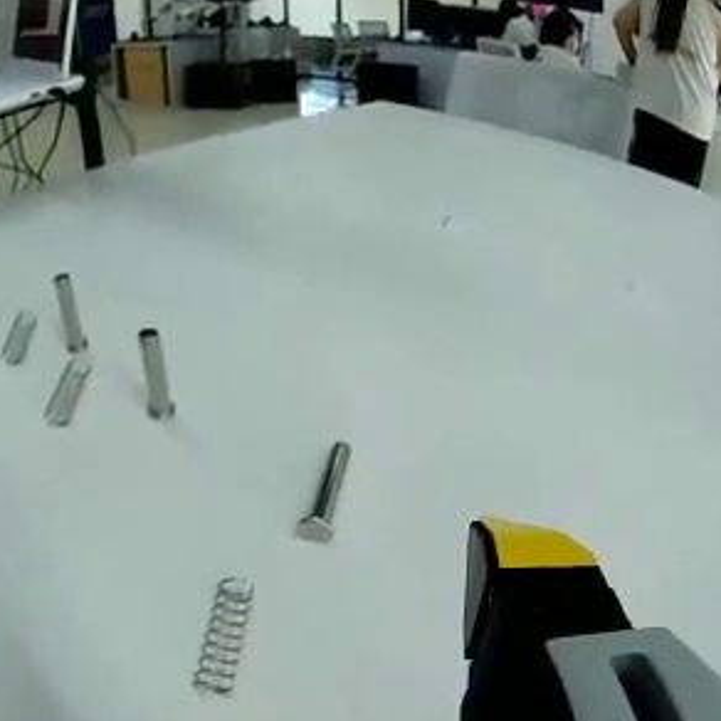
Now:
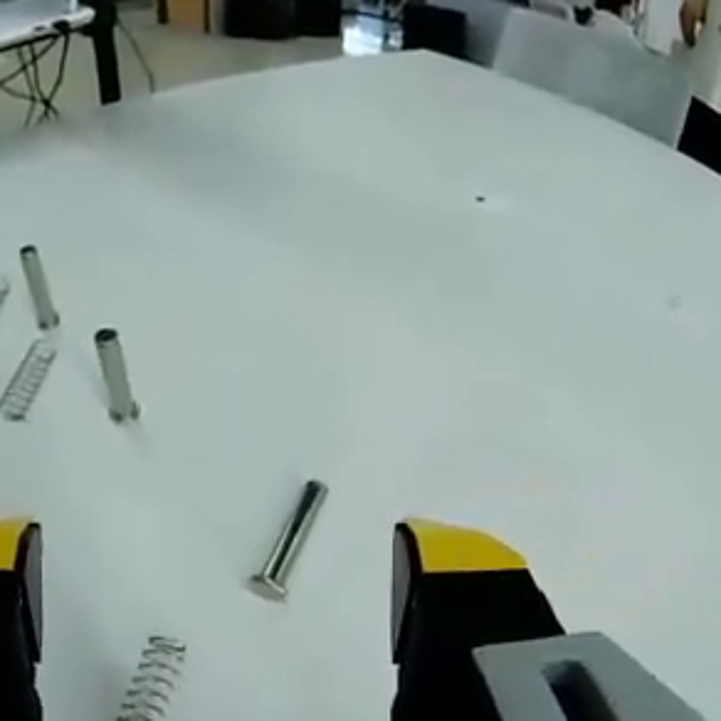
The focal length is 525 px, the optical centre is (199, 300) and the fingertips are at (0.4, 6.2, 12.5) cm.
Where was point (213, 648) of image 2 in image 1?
[273, 589]
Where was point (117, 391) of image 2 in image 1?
[156, 389]
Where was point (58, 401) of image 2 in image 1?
[95, 408]
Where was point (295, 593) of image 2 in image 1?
[338, 533]
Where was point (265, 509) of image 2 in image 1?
[300, 470]
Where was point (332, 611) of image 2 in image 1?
[373, 544]
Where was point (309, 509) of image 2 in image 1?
[338, 464]
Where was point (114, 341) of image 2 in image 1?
[155, 340]
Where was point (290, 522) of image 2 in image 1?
[323, 476]
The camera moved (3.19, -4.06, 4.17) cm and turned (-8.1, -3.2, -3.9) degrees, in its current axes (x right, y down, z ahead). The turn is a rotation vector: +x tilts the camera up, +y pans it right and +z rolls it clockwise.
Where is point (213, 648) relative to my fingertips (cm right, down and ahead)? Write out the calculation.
Same point in image 1: (273, 589)
Lens distortion: too large to triangulate
Depth by eye ≈ 17.6 cm
Right of the camera ≈ 0.6 cm
Down from the camera ≈ 13.9 cm
From the fingertips = (right, down, depth) - fingertips = (0.6, 13.9, 17.6) - (0.4, 6.2, 12.5) = (0.2, 7.7, 5.1) cm
Between the fingers? no
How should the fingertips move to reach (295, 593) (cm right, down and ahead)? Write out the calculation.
Same point in image 1: (338, 533)
Lens distortion: too large to triangulate
Depth by eye ≈ 19.3 cm
Right of the camera ≈ 4.0 cm
Down from the camera ≈ 12.4 cm
From the fingertips = (right, down, depth) - fingertips = (4.0, 12.4, 19.3) - (0.4, 6.2, 12.5) = (3.6, 6.2, 6.8) cm
Between the fingers? no
